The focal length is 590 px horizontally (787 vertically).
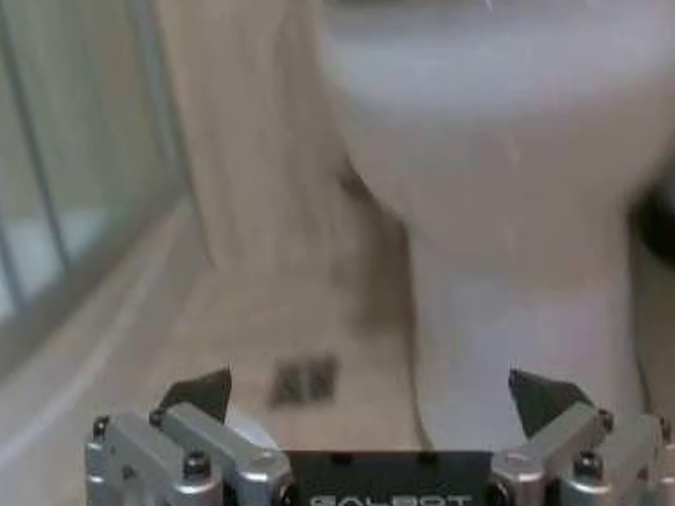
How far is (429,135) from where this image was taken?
464 millimetres

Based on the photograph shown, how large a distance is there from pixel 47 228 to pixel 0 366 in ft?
0.517

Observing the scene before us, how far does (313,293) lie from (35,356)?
1.626 feet

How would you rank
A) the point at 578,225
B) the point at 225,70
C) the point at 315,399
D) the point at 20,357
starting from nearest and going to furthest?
the point at 578,225 → the point at 20,357 → the point at 315,399 → the point at 225,70

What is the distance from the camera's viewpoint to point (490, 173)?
462mm

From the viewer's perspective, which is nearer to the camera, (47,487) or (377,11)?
(377,11)

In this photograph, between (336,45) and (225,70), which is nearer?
(336,45)

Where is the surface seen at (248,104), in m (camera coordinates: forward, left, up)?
(1.176, 0.180, 0.226)

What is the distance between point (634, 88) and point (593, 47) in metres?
0.046

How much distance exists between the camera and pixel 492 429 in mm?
658

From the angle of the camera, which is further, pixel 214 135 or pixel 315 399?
pixel 214 135

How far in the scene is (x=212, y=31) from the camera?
1.137 metres

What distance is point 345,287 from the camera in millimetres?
1131

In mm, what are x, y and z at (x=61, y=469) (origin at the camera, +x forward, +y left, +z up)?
(819, 377, -220)

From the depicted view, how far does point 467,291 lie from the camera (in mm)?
598

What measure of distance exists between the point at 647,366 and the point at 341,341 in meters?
0.461

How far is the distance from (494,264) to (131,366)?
24.97 inches

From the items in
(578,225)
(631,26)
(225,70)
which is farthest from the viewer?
(225,70)

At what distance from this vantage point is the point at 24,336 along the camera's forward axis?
79.6 cm

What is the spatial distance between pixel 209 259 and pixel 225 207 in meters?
0.097

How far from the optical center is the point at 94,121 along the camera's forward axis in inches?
47.22

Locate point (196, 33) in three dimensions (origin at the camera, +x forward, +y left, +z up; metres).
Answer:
(1.140, 0.279, 0.327)

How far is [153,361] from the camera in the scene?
101.5 centimetres
